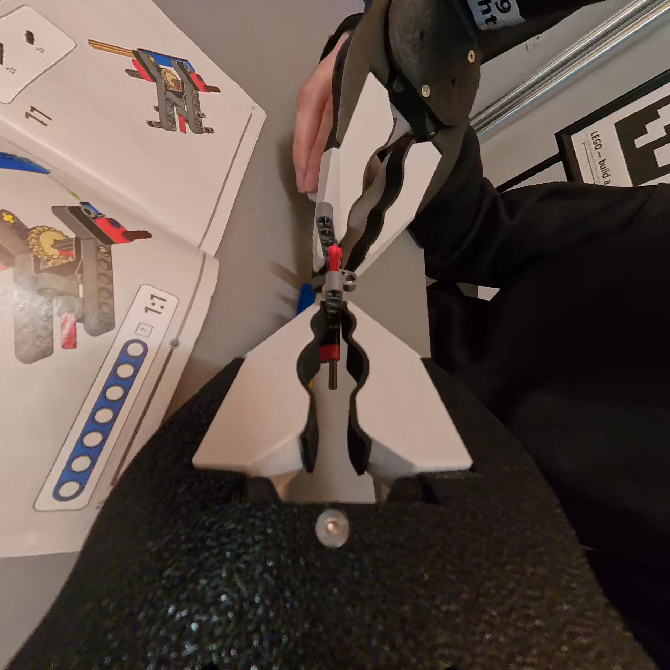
depth excess of the point at [648, 632] over the assembly @ [339, 286]: 9.5 cm.
depth order the point at [270, 196] vs the point at [16, 237] - farther: The point at [270, 196].
the point at [669, 487] or the point at [258, 411] in front: The point at [258, 411].
the point at [243, 620] depth (from camera): 4.0 cm.
depth reading for the point at [619, 317]: 27.9 cm.
